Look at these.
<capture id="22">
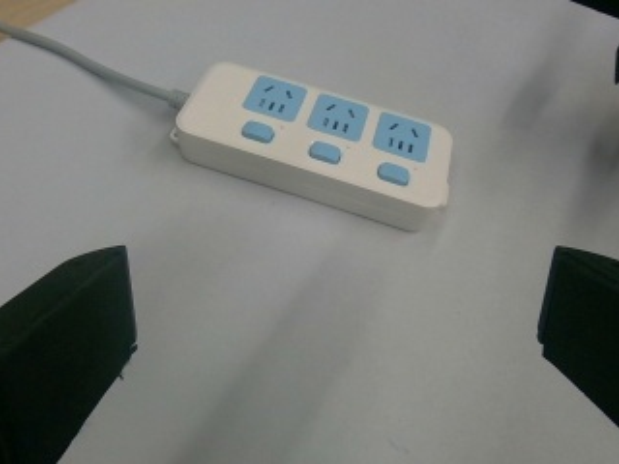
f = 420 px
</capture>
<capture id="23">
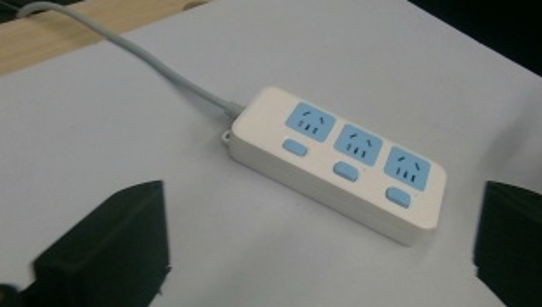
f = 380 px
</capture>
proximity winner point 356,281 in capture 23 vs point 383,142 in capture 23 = point 356,281 in capture 23
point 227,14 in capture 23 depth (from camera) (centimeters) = 43.7
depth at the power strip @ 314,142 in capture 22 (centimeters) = 25.3
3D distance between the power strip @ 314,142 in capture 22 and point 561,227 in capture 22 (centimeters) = 17.5
